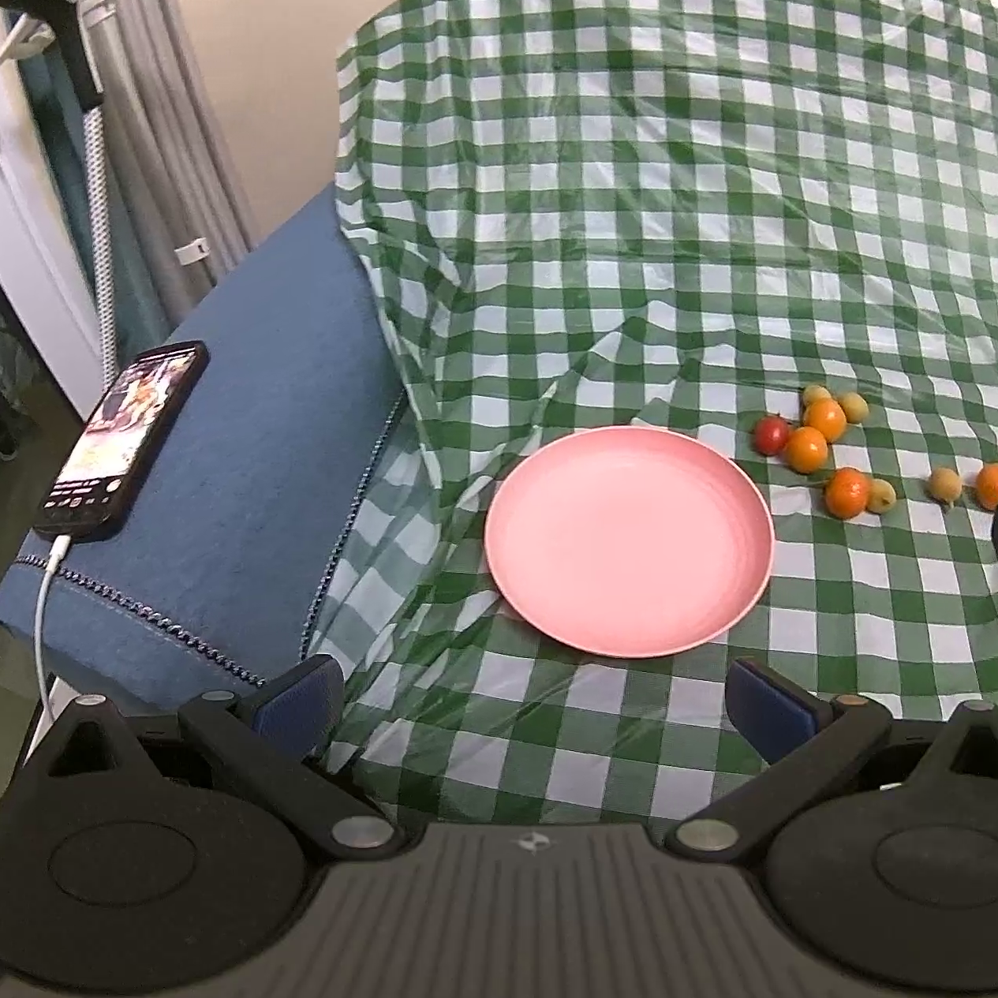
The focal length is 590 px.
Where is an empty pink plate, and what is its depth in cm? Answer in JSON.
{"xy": [629, 540], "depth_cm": 41.4}
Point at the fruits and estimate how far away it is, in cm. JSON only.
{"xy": [817, 442], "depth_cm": 43.2}
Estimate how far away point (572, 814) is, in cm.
30.5
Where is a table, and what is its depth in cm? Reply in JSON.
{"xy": [790, 228], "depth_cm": 53.7}
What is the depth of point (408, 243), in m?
0.495
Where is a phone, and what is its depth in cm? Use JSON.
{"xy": [124, 442], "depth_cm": 28.2}
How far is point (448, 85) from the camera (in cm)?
51.0
